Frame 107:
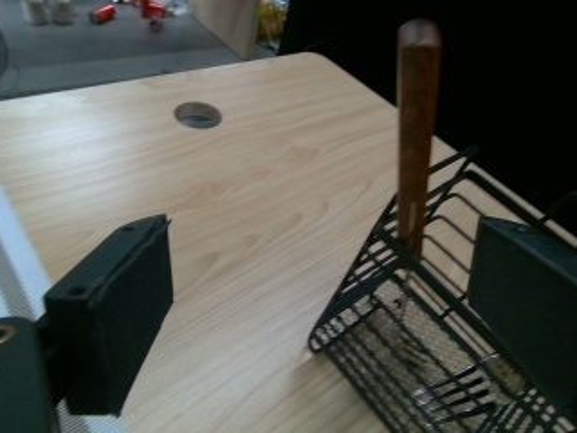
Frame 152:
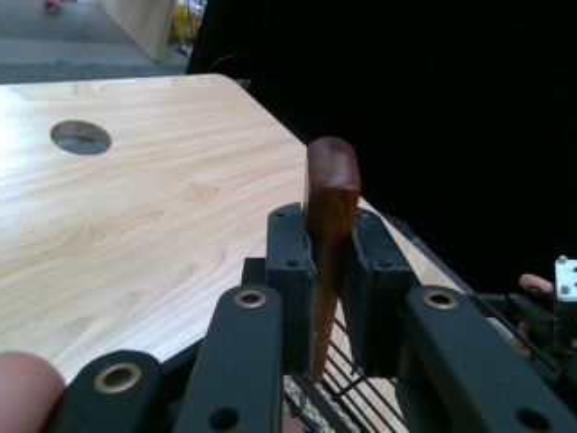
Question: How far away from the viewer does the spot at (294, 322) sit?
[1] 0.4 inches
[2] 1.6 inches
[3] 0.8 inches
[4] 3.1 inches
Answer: 4

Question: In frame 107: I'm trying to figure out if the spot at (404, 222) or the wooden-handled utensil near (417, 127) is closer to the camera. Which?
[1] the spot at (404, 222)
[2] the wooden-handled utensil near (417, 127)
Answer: 2

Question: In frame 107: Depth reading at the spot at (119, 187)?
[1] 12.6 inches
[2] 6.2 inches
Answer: 1

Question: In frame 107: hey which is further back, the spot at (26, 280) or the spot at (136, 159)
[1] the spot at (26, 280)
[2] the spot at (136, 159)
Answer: 2

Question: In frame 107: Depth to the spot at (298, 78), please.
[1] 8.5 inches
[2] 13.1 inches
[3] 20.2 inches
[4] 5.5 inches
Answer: 3

